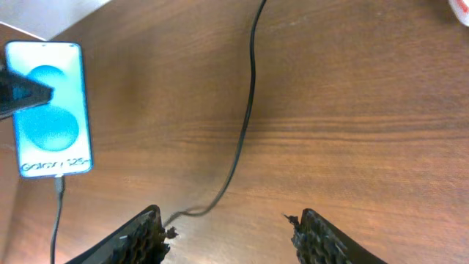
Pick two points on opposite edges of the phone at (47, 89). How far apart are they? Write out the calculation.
Real size ≈ 15.7 cm
Edges: (42, 41), (56, 174)
Size in the image = sqrt((56 - 42)^2 + (174 - 41)^2) = 134 px
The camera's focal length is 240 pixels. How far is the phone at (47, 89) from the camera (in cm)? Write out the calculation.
Depth = focal length * real size / size in the image = 240 * 15.7 / 134 = 28.1 cm
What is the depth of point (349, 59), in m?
0.28
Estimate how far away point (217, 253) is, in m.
0.33
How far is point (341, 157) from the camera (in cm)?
26.5
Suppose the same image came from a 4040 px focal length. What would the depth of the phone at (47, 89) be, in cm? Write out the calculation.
Depth = focal length * real size / size in the image = 4040 * 15.7 / 134 = 473.3 cm
